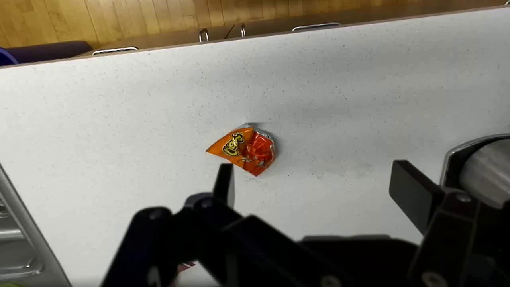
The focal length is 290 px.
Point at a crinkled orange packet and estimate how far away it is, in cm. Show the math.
Pixel: (245, 146)
Opposite edges: (224, 136), (273, 160)
Size in the image = √((273 - 224)² + (160 - 136)²) = 55 px
Actual size ≈ 10.6 cm
Distance from the camera = focal length · actual size / size in the image = 290 · 10.6 / 55 = 55.9 cm
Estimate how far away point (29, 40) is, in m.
1.330
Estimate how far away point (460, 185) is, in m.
0.623
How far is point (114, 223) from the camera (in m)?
0.690
